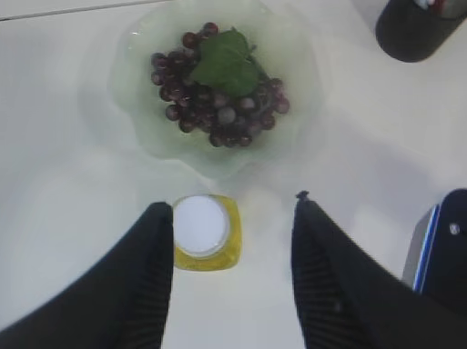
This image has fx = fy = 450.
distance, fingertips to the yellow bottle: 18 centimeters.
